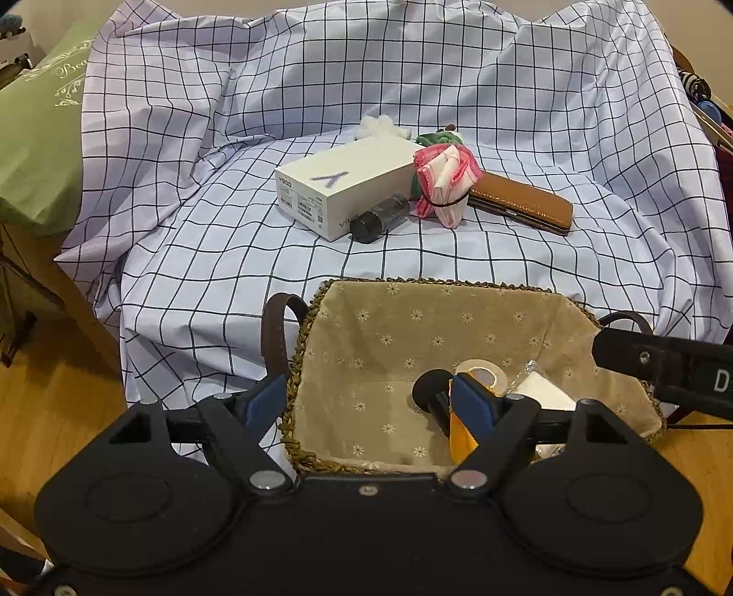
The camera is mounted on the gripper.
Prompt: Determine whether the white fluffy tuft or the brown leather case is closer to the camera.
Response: the brown leather case

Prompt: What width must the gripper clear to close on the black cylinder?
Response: approximately 0.031 metres

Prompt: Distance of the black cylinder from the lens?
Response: approximately 0.341 metres

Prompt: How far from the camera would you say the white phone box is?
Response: approximately 0.325 metres

